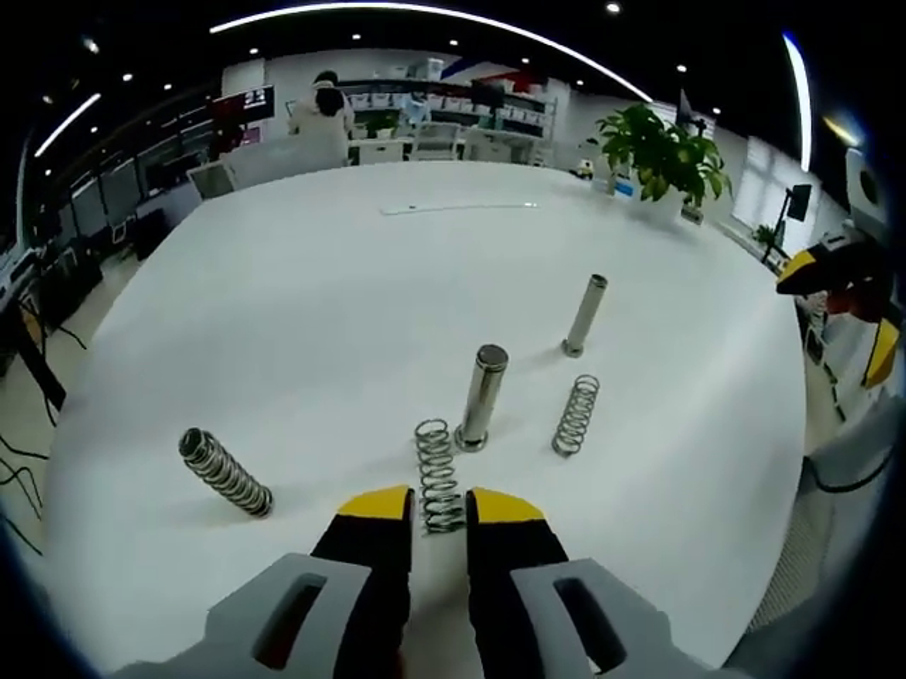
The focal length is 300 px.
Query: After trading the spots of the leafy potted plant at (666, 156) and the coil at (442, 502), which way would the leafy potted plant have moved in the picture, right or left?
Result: left
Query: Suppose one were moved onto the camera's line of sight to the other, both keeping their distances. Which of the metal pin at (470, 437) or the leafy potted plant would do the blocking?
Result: the metal pin
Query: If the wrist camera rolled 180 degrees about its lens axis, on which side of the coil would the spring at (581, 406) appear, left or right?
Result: left
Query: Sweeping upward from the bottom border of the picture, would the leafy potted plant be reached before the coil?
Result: no
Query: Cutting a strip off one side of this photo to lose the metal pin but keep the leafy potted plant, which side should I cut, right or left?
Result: left
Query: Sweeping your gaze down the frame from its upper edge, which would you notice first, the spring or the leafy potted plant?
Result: the leafy potted plant
